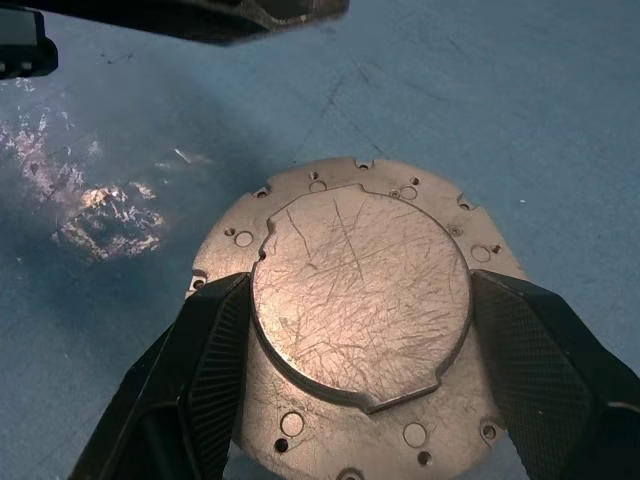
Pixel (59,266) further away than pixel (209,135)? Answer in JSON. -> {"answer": false}
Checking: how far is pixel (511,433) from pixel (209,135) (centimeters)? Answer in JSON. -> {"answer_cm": 17.4}
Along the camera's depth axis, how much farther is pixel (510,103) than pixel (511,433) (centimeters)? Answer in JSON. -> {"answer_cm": 13.2}
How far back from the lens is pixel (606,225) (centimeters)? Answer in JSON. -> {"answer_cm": 17.7}
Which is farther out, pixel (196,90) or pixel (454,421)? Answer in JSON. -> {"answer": "pixel (196,90)"}
